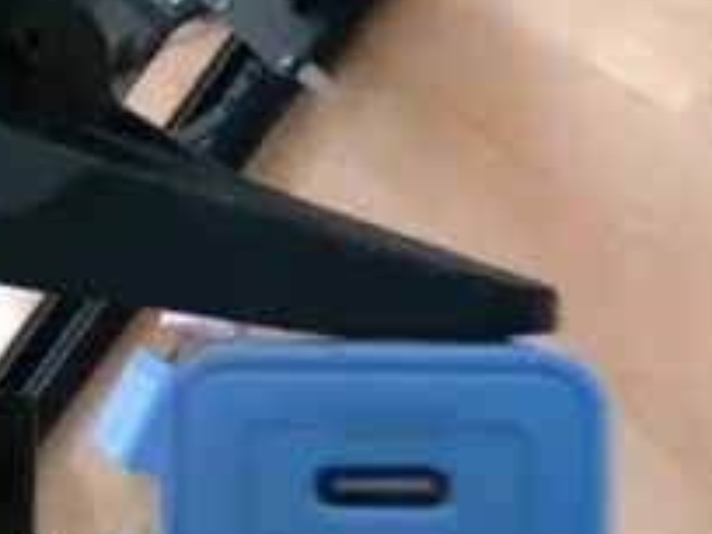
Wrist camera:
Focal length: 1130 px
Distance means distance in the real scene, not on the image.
> how far apart point (605,277) and point (605,211)
Estimated: 29mm.
> From where the camera is, is point (605,211) the more distant one compared to point (385,33)?
no
> Next: point (605,277) or point (5,15), which is closer to the camera?
That's point (5,15).
> Depth of point (671,424) from the viewer?
Maybe 370mm.
> Find the depth of point (406,469).
71mm, roughly.
> What's the depth to point (497,458)?
It's about 71mm away.
